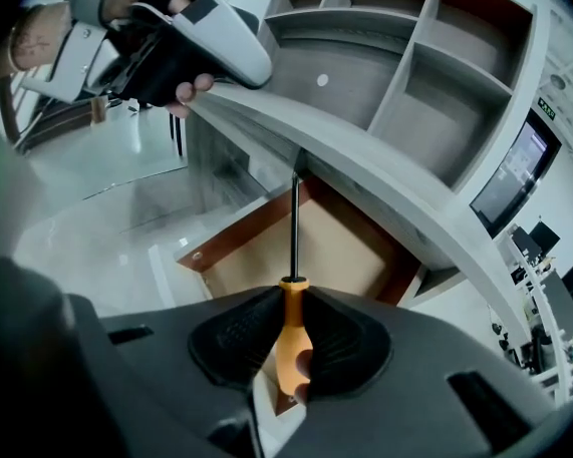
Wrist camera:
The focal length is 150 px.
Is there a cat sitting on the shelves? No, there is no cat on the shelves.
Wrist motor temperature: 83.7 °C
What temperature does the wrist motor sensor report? 83.7 °C
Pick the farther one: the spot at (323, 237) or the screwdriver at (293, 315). The spot at (323, 237).
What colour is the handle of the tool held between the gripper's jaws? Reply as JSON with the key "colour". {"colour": "orange"}
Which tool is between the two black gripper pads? A screwdriver is between the two black gripper pads.
